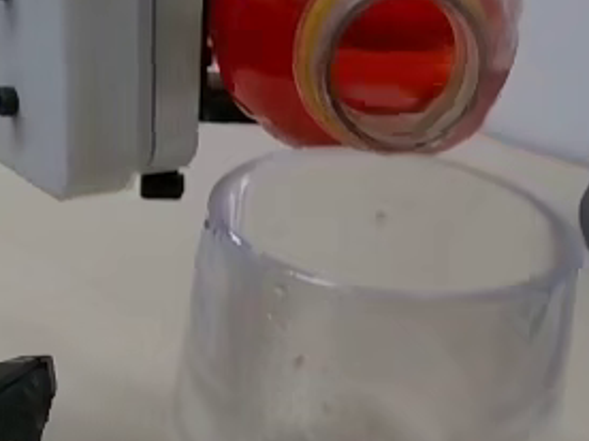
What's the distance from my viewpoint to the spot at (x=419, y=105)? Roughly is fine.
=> 16 cm
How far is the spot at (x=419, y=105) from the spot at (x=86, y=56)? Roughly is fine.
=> 6 cm
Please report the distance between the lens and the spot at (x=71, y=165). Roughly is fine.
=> 16 cm
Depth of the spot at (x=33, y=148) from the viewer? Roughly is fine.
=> 17 cm
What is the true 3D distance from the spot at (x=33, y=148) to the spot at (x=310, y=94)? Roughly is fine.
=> 6 cm
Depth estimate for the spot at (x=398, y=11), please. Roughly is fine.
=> 15 cm
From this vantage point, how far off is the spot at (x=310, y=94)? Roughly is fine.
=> 16 cm
